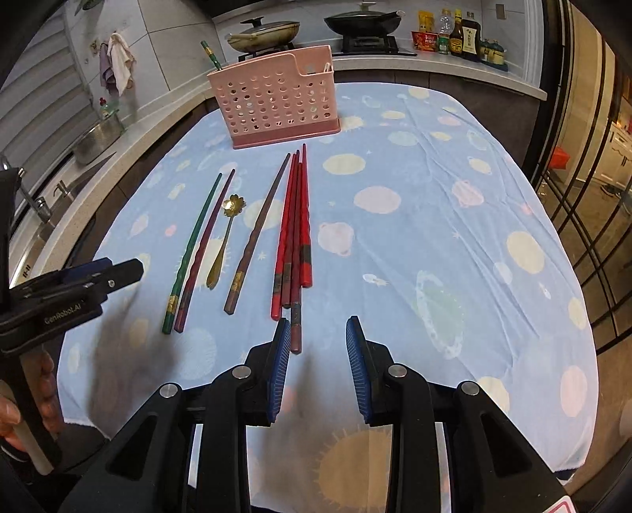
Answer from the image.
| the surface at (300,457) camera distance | 12 centimeters |
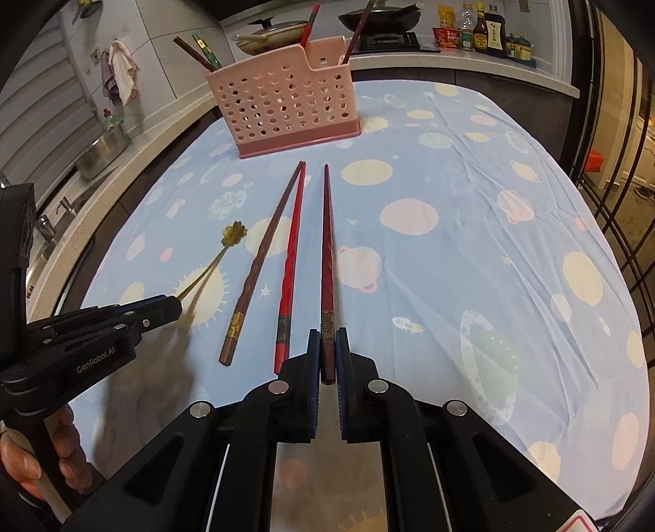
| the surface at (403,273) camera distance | 17 centimeters |
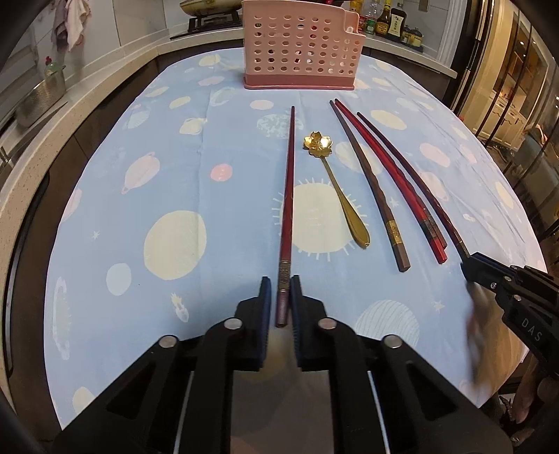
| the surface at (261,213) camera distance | 15 centimeters |
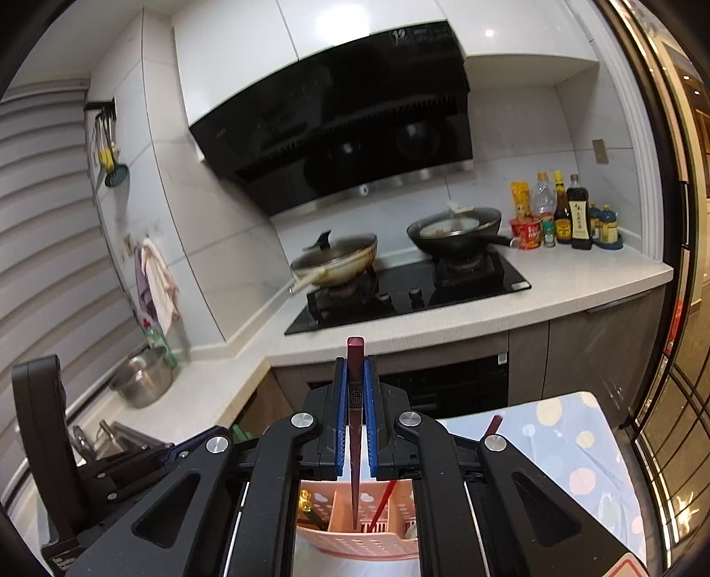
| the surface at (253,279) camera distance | 102 centimeters |
